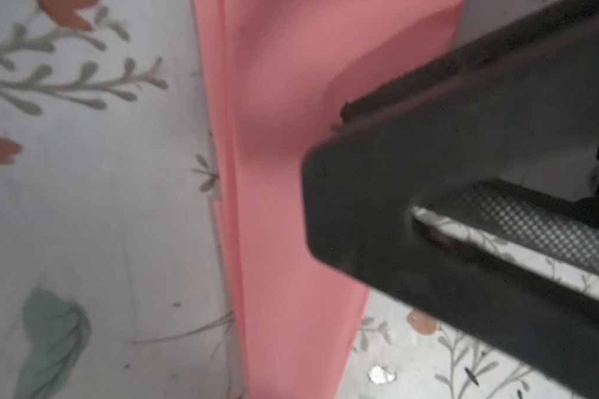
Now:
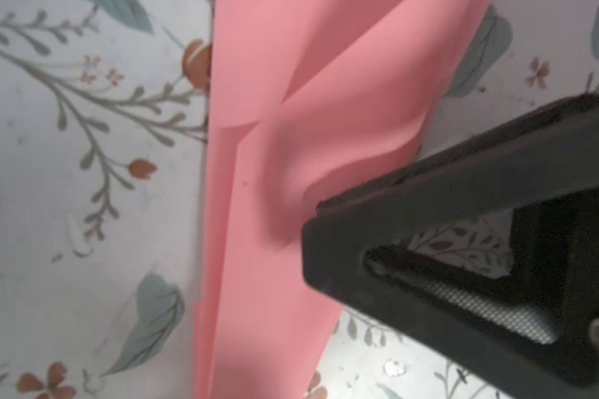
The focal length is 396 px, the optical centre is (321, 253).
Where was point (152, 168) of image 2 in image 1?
[15, 148]
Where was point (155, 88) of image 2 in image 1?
out of view
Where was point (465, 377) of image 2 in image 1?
[479, 377]
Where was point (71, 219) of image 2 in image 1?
out of view
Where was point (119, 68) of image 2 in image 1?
out of view
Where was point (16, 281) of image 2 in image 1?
out of view
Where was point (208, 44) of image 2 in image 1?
out of view
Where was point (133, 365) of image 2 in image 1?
out of view
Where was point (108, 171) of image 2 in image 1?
out of view
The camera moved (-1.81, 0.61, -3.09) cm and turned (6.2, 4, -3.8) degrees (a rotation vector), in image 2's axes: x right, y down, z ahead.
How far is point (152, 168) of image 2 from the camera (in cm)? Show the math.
In image 1: (15, 148)
Lens distortion: small, but non-square pixels can throw off triangulation
Estimated depth ≈ 10.3 cm
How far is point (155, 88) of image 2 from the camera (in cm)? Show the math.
In image 1: out of view, so can't triangulate
Estimated depth ≈ 10.2 cm
